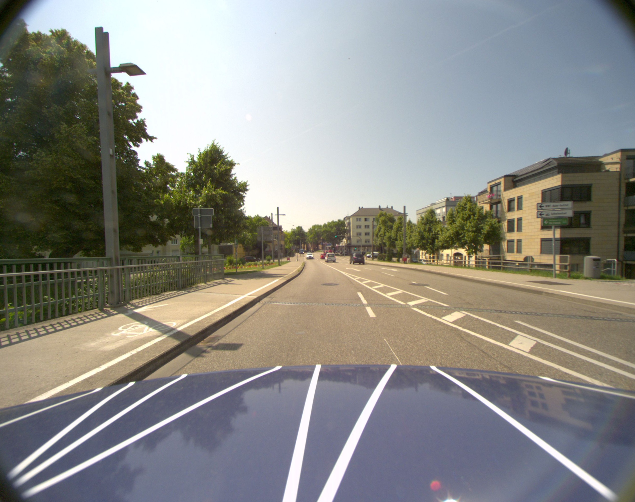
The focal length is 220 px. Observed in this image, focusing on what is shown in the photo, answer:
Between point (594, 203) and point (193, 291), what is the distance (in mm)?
35969

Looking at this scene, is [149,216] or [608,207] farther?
[608,207]

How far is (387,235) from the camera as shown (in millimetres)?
43314

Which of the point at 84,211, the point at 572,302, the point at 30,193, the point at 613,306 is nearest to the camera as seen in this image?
the point at 613,306

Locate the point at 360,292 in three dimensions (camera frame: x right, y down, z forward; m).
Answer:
(1.64, 1.55, 8.81)

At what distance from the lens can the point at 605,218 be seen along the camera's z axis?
22.3 m

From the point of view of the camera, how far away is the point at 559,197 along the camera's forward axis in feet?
75.1

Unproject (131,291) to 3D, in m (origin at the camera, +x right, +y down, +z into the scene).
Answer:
(-5.29, 1.06, 6.29)

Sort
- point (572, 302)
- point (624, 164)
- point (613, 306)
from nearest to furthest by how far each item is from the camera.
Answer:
point (613, 306) → point (572, 302) → point (624, 164)

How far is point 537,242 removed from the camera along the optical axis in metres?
25.3

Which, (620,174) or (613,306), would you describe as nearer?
(613,306)

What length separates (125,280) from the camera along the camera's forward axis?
6.14 metres

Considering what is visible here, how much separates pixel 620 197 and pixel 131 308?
3936 centimetres

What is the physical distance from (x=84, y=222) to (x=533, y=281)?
24205 mm

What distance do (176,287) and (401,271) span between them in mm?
16432

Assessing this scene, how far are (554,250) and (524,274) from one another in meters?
17.2

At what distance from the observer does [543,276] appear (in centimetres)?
1155

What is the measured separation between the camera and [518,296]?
8.02 m

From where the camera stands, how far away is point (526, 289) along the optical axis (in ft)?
28.4

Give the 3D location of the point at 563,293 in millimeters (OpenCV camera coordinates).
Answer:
(8374, 1375, 7622)

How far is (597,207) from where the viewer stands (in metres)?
22.4

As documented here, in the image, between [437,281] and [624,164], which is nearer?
[437,281]

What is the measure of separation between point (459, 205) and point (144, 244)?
2792 centimetres
